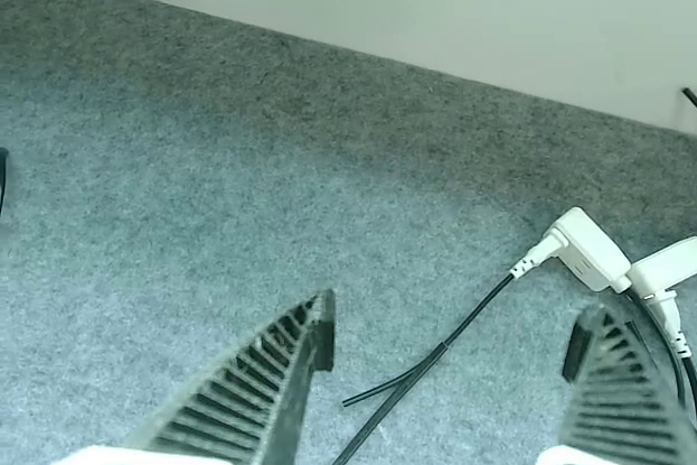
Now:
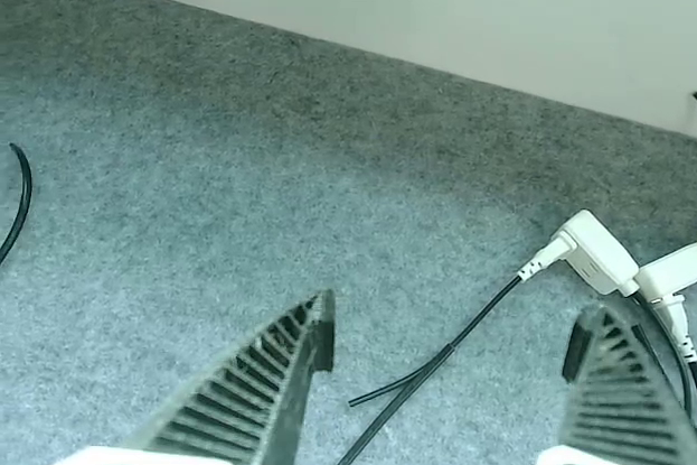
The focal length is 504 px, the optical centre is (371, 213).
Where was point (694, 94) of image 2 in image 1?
[683, 90]
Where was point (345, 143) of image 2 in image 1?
[336, 144]
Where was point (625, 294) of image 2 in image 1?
[618, 290]
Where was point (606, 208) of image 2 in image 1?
[598, 206]
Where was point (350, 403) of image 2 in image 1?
[344, 403]
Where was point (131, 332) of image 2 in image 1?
[124, 334]
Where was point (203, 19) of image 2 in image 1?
[192, 21]
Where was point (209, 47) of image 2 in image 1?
[199, 49]
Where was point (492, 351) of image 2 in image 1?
[486, 349]
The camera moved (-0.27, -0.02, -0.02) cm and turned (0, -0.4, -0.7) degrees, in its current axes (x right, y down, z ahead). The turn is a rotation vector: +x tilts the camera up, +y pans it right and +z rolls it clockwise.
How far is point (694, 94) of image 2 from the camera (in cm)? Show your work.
Same point in image 1: (683, 90)
Lens distortion: small
With the camera's turn undone = (683, 90) rotated by (0, 0.4, 0.7) degrees = (689, 93)
Disparity in x = 689 - 694 = -5 px, too small to triangulate
Depth ≈ 34.0 cm
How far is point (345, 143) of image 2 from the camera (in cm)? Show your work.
Same point in image 1: (336, 144)
Lens distortion: small
With the camera's turn undone = (336, 144) rotated by (0, 0.4, 0.7) degrees = (340, 144)
Disparity in x = 340 - 345 = -5 px, too small to triangulate
Depth ≈ 36.9 cm
